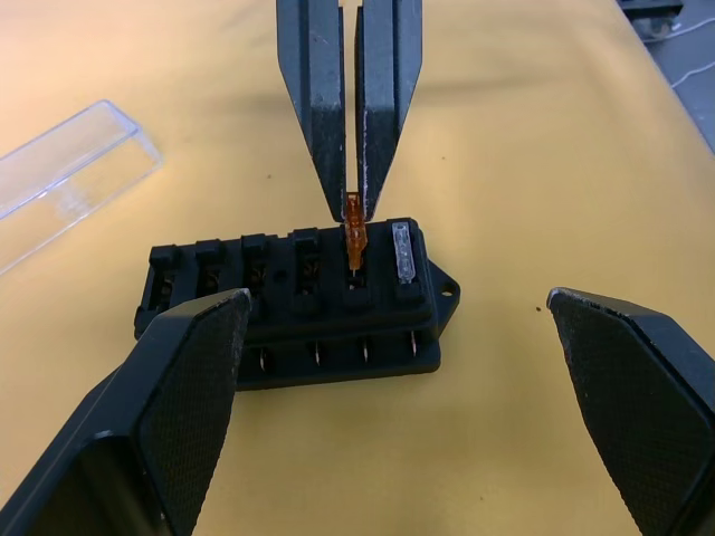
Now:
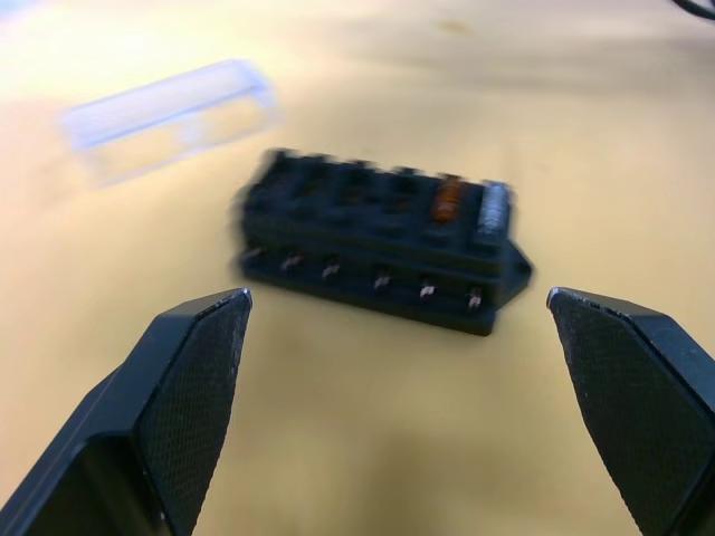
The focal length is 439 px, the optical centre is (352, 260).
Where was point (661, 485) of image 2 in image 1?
on the gripper
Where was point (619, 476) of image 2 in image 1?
on the gripper
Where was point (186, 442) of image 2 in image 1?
on the gripper
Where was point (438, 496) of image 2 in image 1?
out of view
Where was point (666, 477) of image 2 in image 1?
on the gripper
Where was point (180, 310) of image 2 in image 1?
on the gripper
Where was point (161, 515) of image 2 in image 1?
on the gripper
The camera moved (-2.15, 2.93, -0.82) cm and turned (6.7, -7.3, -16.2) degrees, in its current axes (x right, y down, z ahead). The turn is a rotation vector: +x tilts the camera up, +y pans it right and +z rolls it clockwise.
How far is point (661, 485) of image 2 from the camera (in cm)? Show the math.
In image 1: it moves with the camera, so can't triangulate
Estimated depth ≈ 6.5 cm
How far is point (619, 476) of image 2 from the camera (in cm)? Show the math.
In image 1: it moves with the camera, so can't triangulate
Estimated depth ≈ 7.5 cm
